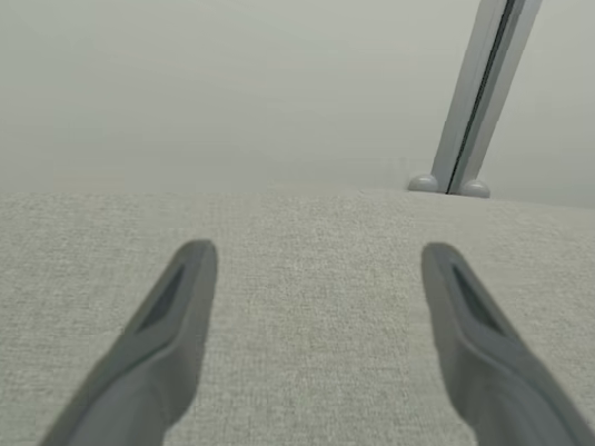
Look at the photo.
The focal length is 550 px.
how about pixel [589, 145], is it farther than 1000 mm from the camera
no
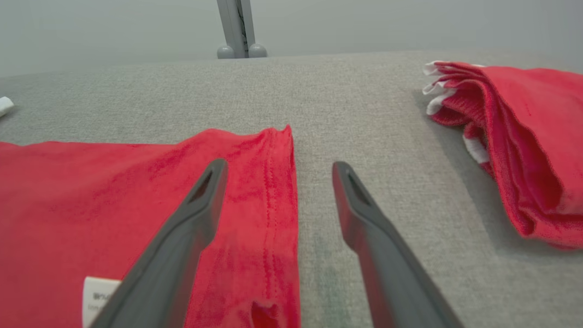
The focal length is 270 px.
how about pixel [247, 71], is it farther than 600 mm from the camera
no
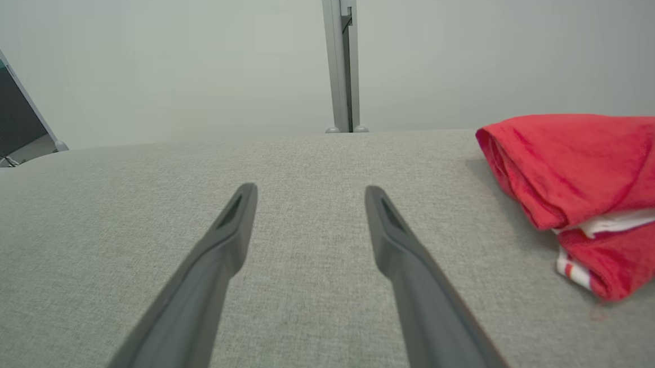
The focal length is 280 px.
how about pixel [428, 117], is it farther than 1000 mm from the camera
no
